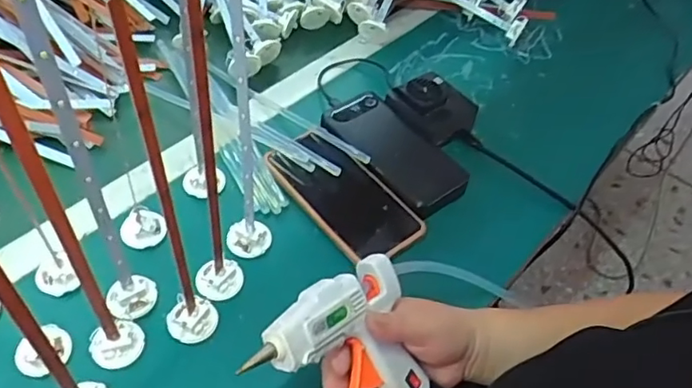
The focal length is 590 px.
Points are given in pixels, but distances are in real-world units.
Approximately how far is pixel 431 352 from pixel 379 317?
0.057 m

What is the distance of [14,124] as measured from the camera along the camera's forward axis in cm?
27.7

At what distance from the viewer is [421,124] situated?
24.01 inches

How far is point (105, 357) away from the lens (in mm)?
444

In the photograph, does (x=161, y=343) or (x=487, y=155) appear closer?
(x=161, y=343)

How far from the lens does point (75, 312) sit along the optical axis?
466 millimetres

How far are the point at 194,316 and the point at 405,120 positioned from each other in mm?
290

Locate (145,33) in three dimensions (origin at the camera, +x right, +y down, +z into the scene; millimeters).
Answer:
(-242, -193, 708)

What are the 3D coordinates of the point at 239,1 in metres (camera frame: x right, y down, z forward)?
(-0.130, -0.235, 0.719)

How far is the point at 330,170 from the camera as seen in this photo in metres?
0.569

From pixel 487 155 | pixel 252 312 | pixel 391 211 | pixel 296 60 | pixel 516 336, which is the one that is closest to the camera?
pixel 516 336

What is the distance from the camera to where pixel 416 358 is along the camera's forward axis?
0.422 metres

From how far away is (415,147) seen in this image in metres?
0.588

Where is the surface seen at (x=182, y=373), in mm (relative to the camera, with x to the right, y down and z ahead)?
(-125, 137, 448)

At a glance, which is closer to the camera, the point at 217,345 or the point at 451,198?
the point at 217,345

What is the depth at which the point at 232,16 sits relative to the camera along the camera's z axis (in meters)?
0.698

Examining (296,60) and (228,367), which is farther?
(296,60)

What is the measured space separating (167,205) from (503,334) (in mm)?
259

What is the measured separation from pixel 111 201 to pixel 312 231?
0.682 ft

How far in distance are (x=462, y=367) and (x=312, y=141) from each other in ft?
0.876

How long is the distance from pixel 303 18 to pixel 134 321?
43.4 centimetres

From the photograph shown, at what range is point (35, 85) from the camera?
61.5cm

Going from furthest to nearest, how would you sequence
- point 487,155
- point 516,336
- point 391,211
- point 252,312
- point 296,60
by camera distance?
1. point 296,60
2. point 487,155
3. point 391,211
4. point 252,312
5. point 516,336
